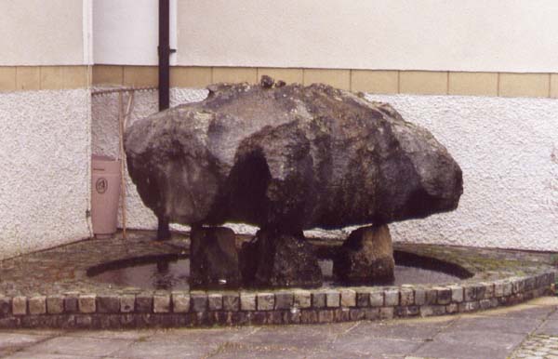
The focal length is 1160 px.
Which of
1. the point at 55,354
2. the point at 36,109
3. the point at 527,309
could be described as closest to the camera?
the point at 55,354

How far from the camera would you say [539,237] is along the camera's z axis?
1083 centimetres

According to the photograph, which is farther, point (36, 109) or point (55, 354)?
point (36, 109)

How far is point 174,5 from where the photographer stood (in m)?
11.7

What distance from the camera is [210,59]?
1170cm

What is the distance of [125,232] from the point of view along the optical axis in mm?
11797

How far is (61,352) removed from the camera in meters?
7.48

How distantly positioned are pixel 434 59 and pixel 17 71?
388 centimetres

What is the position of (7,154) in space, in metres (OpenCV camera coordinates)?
(-2.41, -0.22, 10.32)

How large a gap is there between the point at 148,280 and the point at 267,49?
127 inches

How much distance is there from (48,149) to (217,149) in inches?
125

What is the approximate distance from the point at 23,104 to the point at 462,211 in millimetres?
4201

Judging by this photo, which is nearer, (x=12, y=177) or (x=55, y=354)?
(x=55, y=354)

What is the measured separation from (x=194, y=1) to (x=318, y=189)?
148 inches

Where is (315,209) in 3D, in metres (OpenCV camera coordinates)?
(0.27, 0.23, 8.68)

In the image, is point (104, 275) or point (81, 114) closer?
point (104, 275)

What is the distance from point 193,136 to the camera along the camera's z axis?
8336 mm

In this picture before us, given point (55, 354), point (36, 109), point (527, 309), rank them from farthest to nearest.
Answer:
point (36, 109) > point (527, 309) > point (55, 354)

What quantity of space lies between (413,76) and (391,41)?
40 cm

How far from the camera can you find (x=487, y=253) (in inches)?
419

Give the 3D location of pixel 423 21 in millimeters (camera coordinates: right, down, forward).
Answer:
(1370, -1493, 11016)

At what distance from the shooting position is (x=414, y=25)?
11.0 meters

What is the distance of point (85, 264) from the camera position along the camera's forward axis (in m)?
9.88
